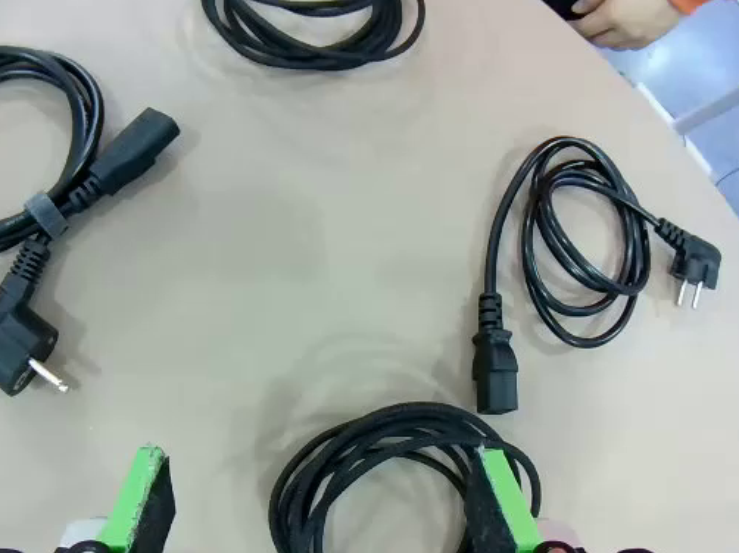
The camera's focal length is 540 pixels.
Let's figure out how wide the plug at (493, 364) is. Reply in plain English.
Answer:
Something like 0.8 inches.
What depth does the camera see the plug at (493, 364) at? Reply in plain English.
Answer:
10.0 inches from the camera.
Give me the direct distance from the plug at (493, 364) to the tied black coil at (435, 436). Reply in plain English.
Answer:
approx 1.8 inches
